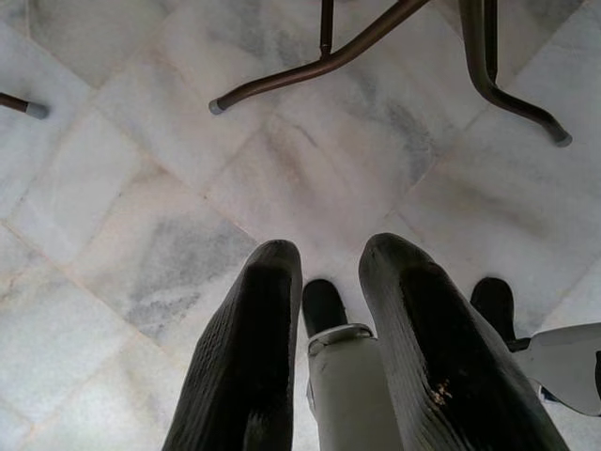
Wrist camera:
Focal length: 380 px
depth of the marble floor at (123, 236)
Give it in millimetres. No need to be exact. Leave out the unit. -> 687
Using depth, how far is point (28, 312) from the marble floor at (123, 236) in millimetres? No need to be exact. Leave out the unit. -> 214
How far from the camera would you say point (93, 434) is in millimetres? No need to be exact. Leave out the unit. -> 661
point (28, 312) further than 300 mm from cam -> Yes.
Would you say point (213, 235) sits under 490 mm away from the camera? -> No.
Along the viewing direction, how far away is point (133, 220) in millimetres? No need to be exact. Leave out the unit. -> 689
